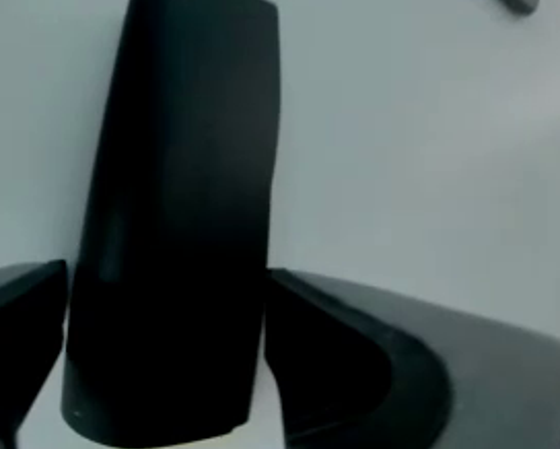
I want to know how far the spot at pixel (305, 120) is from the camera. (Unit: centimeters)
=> 13
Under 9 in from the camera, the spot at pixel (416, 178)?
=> yes
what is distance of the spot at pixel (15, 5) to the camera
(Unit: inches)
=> 3
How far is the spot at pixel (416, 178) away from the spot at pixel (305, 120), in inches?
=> 2
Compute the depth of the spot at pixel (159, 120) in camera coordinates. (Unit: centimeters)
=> 9
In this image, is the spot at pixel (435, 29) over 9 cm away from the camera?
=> yes
